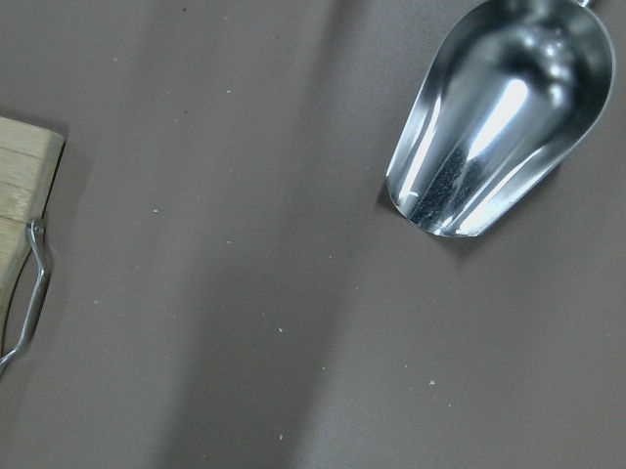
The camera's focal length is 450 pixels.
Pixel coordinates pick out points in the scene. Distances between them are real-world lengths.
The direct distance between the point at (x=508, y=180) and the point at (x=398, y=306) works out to 0.102 m.
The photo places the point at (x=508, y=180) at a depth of 0.265 m.
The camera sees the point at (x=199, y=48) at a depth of 0.314 m.
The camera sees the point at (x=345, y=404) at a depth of 0.293 m.
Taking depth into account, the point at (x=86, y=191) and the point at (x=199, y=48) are 0.127 m apart.
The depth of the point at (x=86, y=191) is 0.316 m.
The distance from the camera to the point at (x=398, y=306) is 0.293 m.
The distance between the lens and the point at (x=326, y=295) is 0.298 m.
